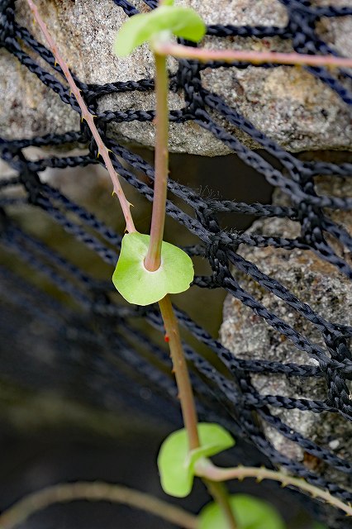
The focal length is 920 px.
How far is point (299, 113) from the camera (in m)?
0.234
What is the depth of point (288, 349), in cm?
28.1
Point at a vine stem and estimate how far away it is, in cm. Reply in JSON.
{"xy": [157, 259], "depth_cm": 24.0}
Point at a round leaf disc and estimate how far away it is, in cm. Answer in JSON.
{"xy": [157, 26], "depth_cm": 19.9}
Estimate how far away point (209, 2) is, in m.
0.239
